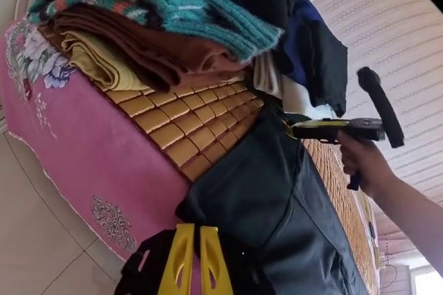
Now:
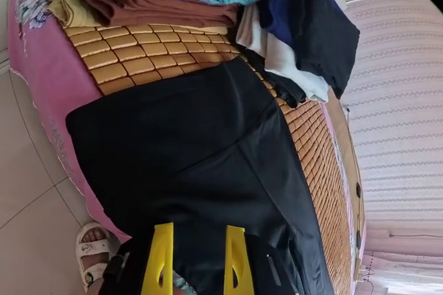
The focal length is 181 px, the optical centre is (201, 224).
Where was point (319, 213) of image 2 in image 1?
[344, 225]
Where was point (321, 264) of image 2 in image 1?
[353, 268]
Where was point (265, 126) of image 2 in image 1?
[302, 168]
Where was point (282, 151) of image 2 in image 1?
[314, 184]
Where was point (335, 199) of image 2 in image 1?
[348, 204]
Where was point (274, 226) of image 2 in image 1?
[328, 255]
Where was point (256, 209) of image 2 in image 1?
[315, 246]
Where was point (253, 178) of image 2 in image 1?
[307, 221]
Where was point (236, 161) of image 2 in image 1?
[296, 212]
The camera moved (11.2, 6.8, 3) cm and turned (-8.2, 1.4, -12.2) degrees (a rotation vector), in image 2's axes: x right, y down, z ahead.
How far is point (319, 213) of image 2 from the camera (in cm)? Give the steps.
In image 1: (344, 225)
Lens distortion: too large to triangulate
Depth ≈ 55.2 cm
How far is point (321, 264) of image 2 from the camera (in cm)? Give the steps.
In image 1: (353, 268)
Lens distortion: too large to triangulate
Depth ≈ 56.1 cm
